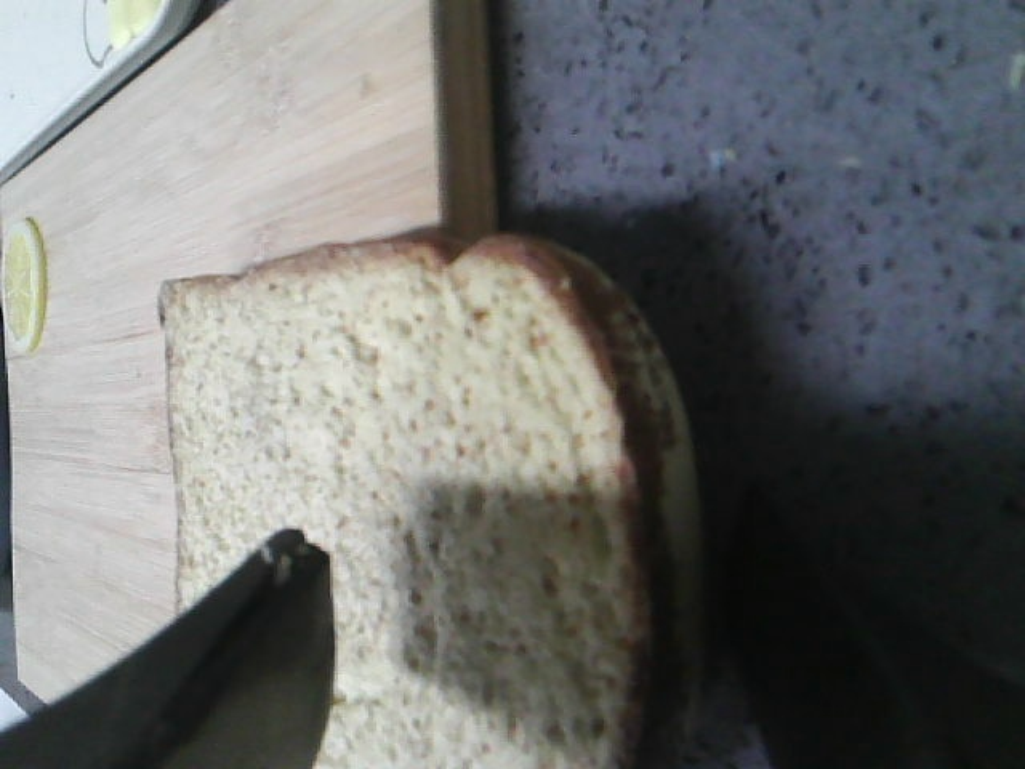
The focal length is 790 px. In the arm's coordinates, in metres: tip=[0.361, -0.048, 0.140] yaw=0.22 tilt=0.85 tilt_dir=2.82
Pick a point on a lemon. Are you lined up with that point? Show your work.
Lemon: at (23, 249)
Spot straight below the gripper: (535, 580)
Gap right in the picture: about -0.308 m
Gap up in the picture: about 0.098 m
Picture right, in the arm's axes = (cos(yaw), sin(yaw)) = (cos(0.22), sin(0.22)) = (0.976, 0.218)
Picture up, in the arm's axes = (-sin(yaw), cos(yaw)) = (-0.218, 0.976)
Move = gap right * picture right + gap up * picture up = -0.308 * (0.976, 0.218) + 0.098 * (-0.218, 0.976) = (-0.322, 0.029) m
Goal = tip + move = (0.361, -0.048) + (-0.322, 0.029) = (0.039, -0.019) m
Distance to move = sqrt((-0.322)^2 + 0.029^2) = 0.323 m
Lined up (within 0.02 m)? 0.323 >= 0.02, so no
